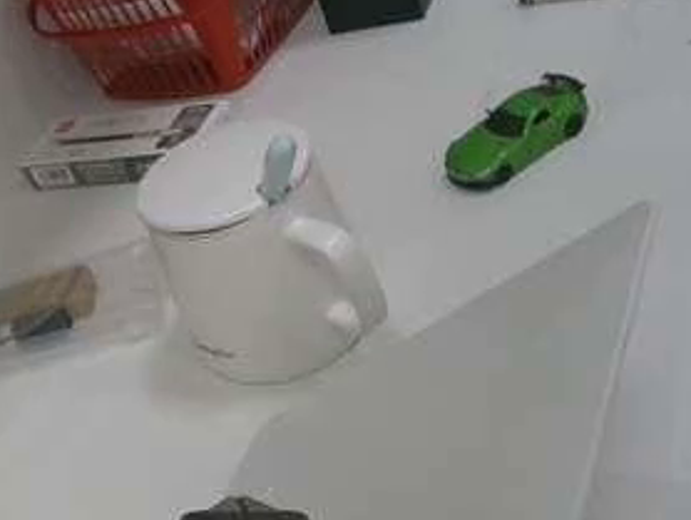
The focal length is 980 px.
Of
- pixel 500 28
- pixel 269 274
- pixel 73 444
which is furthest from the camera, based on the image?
pixel 500 28

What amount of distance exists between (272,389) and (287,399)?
12 mm

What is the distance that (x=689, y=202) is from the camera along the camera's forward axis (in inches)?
19.09

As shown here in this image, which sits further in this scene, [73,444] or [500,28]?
[500,28]

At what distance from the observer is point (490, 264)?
0.489 metres

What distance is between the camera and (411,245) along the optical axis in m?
0.518

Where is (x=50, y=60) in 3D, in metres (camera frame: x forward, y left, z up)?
(0.747, 0.230, 0.156)

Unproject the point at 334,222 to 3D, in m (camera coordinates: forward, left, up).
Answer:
(0.439, 0.006, 0.016)

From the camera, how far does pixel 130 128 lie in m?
0.665

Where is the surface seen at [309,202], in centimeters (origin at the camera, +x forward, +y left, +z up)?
(42.5, 1.7, 2.4)

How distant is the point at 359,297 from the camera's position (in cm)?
41.4

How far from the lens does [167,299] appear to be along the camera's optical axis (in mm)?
537

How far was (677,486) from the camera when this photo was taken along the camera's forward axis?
1.191 feet

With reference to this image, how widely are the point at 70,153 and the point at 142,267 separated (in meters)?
0.148

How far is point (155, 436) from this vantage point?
0.461m

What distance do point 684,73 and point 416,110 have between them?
0.149 metres

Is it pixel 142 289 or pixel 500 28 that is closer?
pixel 142 289

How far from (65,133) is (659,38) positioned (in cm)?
39.3

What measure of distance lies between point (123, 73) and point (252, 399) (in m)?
0.357

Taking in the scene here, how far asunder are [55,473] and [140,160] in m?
0.246

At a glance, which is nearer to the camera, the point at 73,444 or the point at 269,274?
the point at 269,274

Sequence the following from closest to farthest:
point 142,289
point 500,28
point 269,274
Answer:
point 269,274, point 142,289, point 500,28

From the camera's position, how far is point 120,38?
0.681 meters
